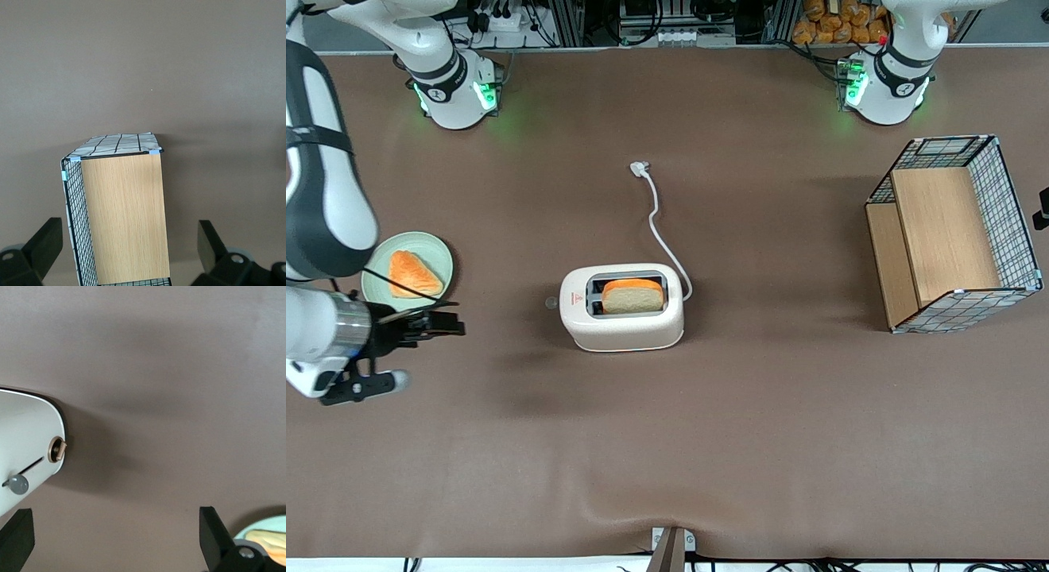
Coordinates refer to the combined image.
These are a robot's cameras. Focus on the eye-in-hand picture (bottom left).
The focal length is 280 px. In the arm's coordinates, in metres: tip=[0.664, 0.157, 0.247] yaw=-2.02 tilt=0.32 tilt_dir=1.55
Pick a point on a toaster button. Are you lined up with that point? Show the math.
Toaster button: pixel (15, 484)
Going straight down, the gripper lands at: (183, 401)
Gap right in the image ≈ -0.167 m
Gap up in the image ≈ -0.072 m
Image right, in the arm's axes = (cos(yaw), sin(yaw)) = (cos(-2.02), sin(-2.02)) = (-0.434, -0.901)
Image up, in the arm's axes = (-sin(yaw), cos(yaw)) = (0.901, -0.434)
Move = gap right × image right + gap up × image up = -0.167 × (-0.434, -0.901) + (-0.072) × (0.901, -0.434) = (0.008, 0.182) m
New position = tip + move = (0.664, 0.157) + (0.008, 0.182) = (0.672, 0.339) m
Distance to move = √(0.008² + 0.182²) = 0.182 m
Lined up (within 0.02 m)? 0.182 ≥ 0.02, so no
